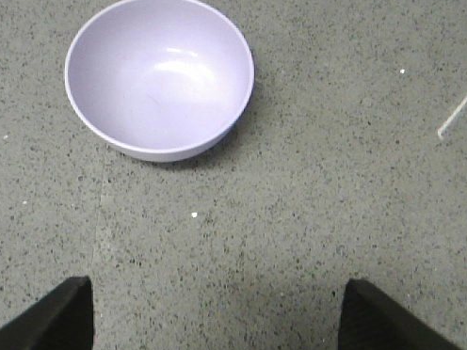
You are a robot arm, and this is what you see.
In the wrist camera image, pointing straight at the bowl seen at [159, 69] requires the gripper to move up.
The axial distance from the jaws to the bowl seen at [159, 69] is 11.6 in.
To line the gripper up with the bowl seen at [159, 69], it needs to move 1.8 in to the left.
